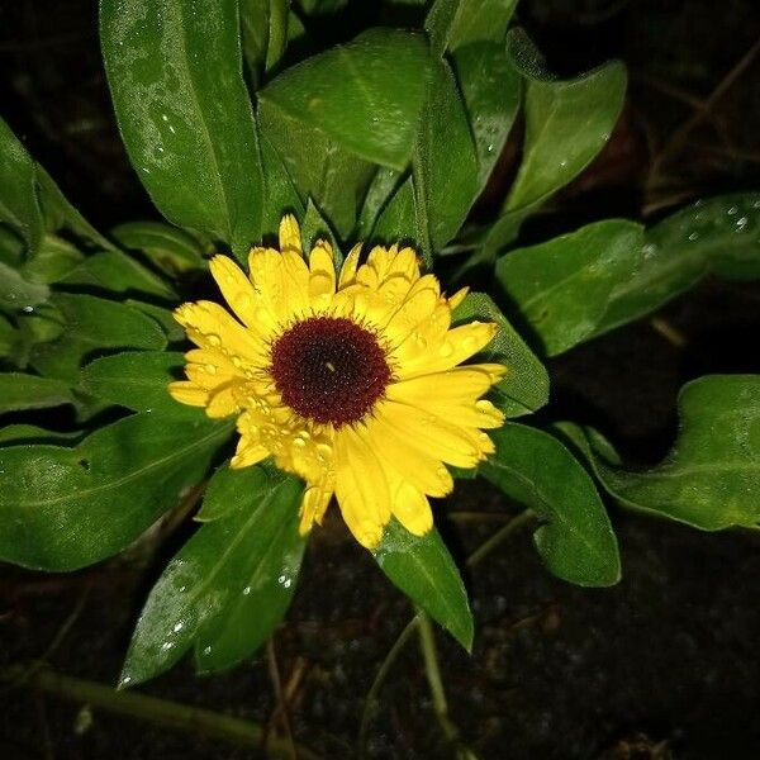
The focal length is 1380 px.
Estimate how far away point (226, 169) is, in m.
0.237
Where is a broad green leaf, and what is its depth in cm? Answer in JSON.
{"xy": [556, 133], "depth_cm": 25.6}
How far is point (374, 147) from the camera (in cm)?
19.6
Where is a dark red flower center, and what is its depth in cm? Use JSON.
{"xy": [329, 369], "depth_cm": 22.7}
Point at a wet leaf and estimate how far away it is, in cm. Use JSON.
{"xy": [222, 584], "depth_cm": 24.6}
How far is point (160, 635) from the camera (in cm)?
23.9
